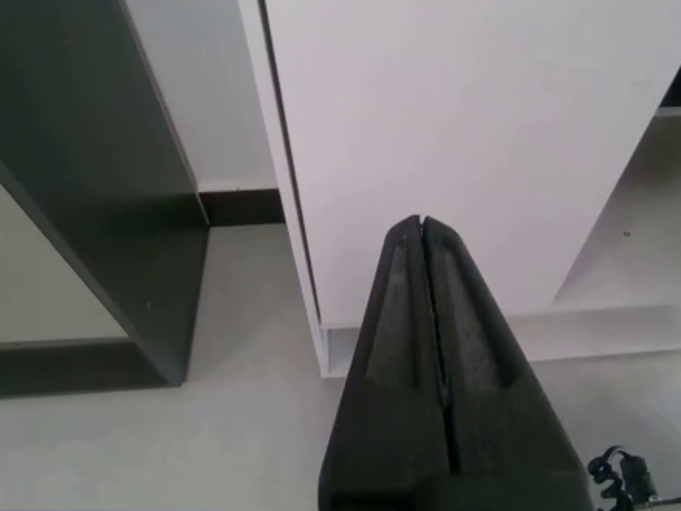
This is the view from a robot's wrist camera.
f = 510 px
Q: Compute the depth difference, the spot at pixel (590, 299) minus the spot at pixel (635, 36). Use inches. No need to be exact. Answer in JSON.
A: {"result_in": 7}
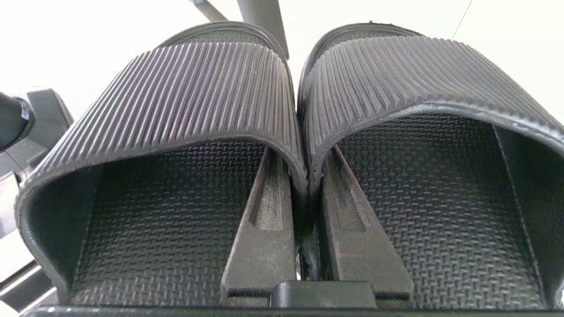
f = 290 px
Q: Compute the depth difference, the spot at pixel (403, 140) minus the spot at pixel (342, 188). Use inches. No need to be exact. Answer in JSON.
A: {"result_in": 2}
